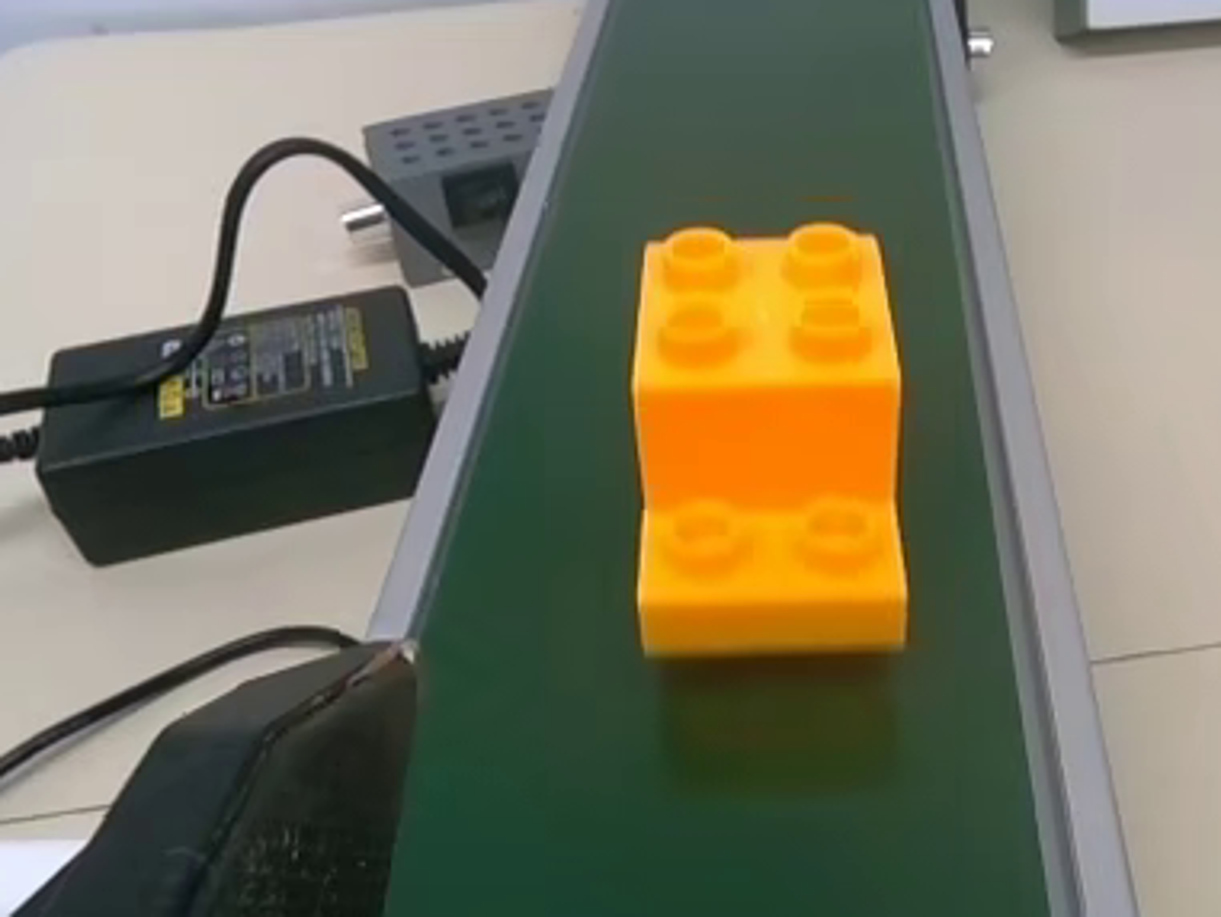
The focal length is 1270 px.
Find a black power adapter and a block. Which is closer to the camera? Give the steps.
Black power adapter: at (241, 418), depth: about 29.4 cm
Block: at (767, 434), depth: about 15.2 cm
Depths: 15.2 < 29.4
Closer to the camera: block
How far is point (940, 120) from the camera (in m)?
0.28
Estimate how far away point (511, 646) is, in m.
0.17
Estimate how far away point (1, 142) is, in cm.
48.0
